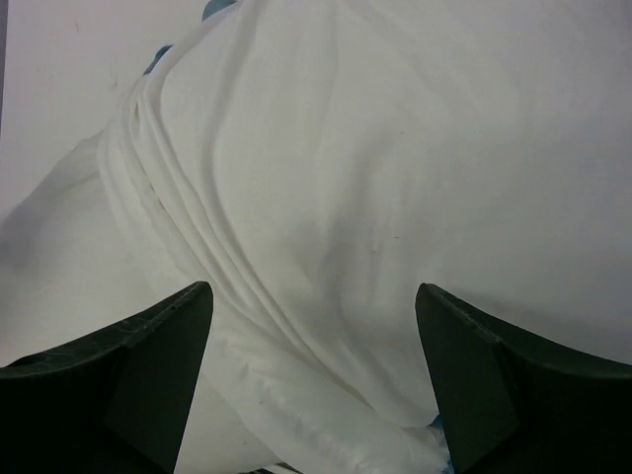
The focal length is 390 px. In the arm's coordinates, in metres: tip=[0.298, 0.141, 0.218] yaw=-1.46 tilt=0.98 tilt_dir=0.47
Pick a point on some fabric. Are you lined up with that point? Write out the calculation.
Fabric: pixel (317, 158)
Spot straight below the gripper: (344, 285)
Gap right in the picture: about -0.012 m
Gap up in the picture: about 0.060 m
Picture right, in the arm's axes = (cos(yaw), sin(yaw)) = (cos(-1.46), sin(-1.46)) = (0.111, -0.994)
Picture up, in the arm's axes = (-sin(yaw), cos(yaw)) = (0.994, 0.111)
Move = gap right * picture right + gap up * picture up = -0.012 * (0.111, -0.994) + 0.060 * (0.994, 0.111) = (0.058, 0.019) m
Target = tip + move = (0.298, 0.141) + (0.058, 0.019) = (0.356, 0.160) m
Distance to move = sqrt(0.058^2 + 0.019^2) = 0.061 m
Lined up (within 0.02 m)? 0.061 >= 0.02, so no
